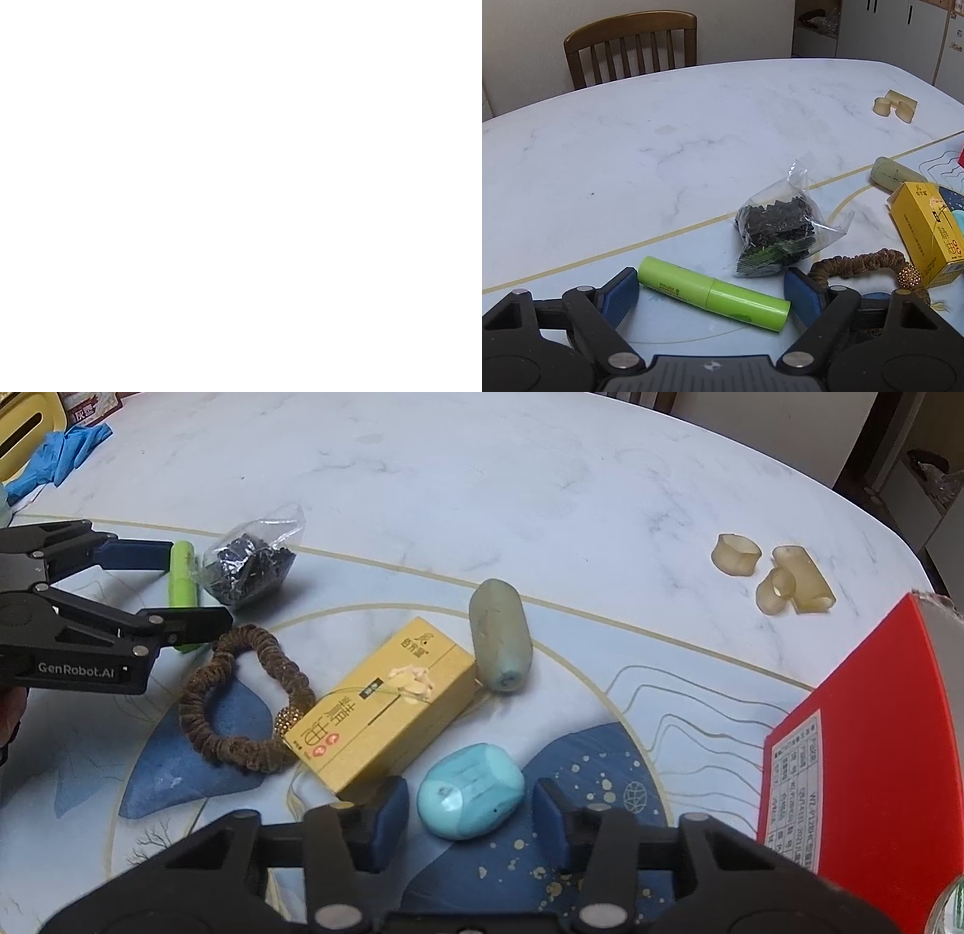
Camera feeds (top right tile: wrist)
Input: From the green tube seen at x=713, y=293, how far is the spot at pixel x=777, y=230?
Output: Estimated: 45 mm.
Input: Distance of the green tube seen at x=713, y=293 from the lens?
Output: It's about 139 mm away.
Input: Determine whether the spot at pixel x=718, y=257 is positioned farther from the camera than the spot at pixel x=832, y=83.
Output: no
